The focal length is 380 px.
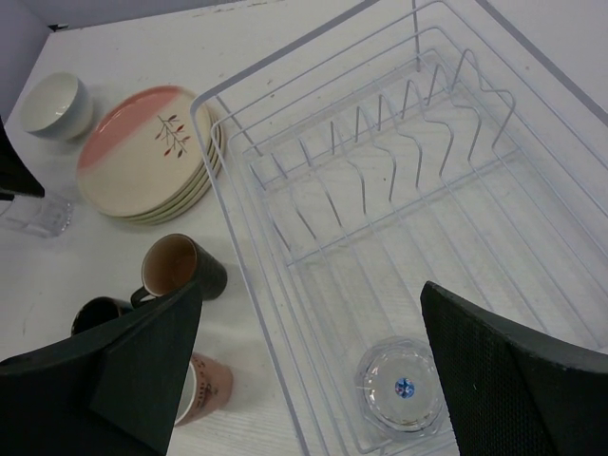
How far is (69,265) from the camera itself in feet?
1.74

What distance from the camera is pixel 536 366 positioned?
0.07m

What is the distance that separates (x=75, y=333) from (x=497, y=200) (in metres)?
0.46

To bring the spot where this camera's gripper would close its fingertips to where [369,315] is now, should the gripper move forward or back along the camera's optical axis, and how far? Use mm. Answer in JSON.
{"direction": "forward", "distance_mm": 233}

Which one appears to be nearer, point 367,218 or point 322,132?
point 367,218

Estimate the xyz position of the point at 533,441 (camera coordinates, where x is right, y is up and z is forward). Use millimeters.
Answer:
(43, -40, 72)

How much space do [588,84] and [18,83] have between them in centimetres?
98.6

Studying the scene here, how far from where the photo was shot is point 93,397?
0.256 feet

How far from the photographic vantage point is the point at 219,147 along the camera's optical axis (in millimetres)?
502

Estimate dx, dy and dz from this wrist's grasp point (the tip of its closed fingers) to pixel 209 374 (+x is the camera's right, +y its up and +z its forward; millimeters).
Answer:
(-94, -114, 197)

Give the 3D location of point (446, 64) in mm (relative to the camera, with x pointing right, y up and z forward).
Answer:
(167, 211, 460)

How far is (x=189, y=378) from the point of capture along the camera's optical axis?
0.33 m

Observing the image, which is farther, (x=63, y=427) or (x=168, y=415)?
(x=168, y=415)

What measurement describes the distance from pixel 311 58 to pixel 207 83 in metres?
0.17

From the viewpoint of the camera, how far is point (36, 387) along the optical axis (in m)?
0.06

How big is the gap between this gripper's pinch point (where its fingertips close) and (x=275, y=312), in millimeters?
256

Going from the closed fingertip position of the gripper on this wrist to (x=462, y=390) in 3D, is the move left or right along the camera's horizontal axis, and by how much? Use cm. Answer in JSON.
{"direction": "right", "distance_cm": 4.5}

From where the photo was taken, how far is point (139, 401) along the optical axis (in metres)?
0.10

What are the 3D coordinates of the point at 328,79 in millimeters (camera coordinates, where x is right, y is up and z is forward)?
(23, 211, 508)

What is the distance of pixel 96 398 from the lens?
3.12 inches

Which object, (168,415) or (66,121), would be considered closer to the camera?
(168,415)

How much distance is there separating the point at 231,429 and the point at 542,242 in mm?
364

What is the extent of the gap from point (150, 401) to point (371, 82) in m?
0.47

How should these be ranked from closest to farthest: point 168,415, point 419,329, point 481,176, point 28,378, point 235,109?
point 28,378, point 168,415, point 419,329, point 481,176, point 235,109

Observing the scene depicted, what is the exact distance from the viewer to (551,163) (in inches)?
14.96

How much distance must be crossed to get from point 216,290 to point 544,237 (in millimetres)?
347

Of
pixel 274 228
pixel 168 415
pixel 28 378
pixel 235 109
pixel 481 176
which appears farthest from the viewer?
pixel 235 109
